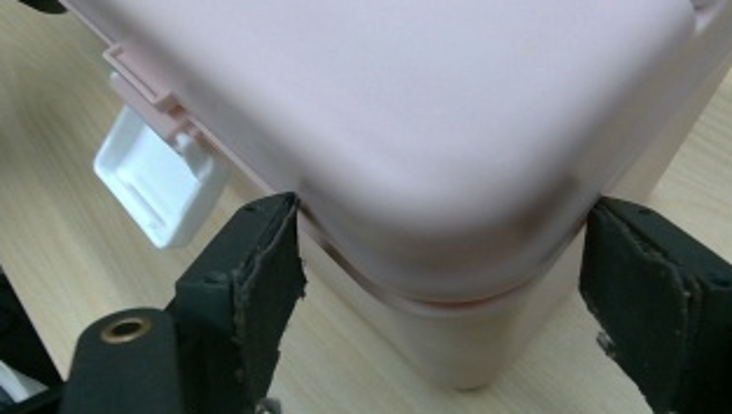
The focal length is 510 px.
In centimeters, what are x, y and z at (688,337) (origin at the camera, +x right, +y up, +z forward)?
(4.4, -1.8, 6.7)

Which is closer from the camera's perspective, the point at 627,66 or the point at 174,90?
the point at 627,66

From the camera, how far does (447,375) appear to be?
0.185 meters

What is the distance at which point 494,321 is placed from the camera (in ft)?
0.334

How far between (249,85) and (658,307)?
0.247ft

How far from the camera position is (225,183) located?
15.3 centimetres

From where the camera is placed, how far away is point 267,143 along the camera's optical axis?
9.1 centimetres

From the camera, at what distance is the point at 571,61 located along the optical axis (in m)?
0.080

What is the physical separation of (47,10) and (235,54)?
21.2cm

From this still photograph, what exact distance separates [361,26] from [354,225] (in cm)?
3.6

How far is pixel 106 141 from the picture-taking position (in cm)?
16.8

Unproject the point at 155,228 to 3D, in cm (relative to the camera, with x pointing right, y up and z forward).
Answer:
(-6.2, -0.6, 15.4)

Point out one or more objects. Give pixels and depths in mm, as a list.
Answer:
- latch (157, 183): 157 mm

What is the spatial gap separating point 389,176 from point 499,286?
0.028 meters

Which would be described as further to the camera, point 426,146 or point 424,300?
point 424,300

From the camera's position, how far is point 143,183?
16.1 centimetres

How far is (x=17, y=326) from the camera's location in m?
0.306
